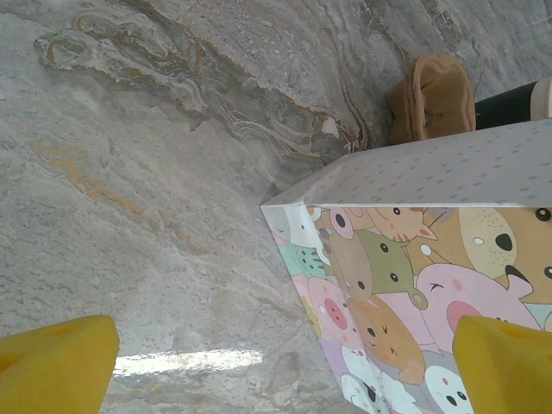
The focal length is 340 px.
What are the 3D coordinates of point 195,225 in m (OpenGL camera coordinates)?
(-0.061, -0.013, -0.243)

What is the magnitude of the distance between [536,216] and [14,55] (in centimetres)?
26.6

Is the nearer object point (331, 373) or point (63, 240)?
point (63, 240)

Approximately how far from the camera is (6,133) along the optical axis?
0.600 ft

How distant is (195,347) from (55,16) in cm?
22.8

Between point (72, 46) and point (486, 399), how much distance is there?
255 millimetres

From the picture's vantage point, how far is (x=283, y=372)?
0.28 m

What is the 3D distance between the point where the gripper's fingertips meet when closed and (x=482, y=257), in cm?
10.4

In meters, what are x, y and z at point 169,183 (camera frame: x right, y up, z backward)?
(-0.076, 0.017, -0.233)

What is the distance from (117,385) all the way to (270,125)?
21.5 centimetres

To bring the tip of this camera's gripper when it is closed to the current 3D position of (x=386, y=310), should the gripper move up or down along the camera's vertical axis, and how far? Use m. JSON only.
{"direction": "down", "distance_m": 0.029}

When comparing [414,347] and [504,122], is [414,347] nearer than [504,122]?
Yes

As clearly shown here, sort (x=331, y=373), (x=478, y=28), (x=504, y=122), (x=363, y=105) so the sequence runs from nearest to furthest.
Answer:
(x=331, y=373), (x=363, y=105), (x=504, y=122), (x=478, y=28)

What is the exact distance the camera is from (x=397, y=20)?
1.235 ft

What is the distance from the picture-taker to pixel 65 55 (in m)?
0.20

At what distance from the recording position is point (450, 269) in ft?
0.53

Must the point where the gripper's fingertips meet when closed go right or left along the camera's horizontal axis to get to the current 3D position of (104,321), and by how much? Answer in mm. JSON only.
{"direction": "left", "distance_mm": 48}

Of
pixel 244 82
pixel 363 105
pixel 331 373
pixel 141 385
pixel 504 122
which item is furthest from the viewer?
pixel 504 122

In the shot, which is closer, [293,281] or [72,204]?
[72,204]

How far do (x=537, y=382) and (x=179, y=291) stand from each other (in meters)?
0.21

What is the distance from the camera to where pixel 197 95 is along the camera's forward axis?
0.24m

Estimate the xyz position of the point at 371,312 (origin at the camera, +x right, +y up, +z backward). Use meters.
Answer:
(0.060, -0.070, -0.223)

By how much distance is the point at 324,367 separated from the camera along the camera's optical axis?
0.31 m

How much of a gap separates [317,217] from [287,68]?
144 millimetres

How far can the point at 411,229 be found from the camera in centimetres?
17.1

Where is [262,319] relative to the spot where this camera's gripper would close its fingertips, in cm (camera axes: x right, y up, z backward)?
(-1.6, -5.6, -18.1)

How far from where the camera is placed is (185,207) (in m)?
0.24
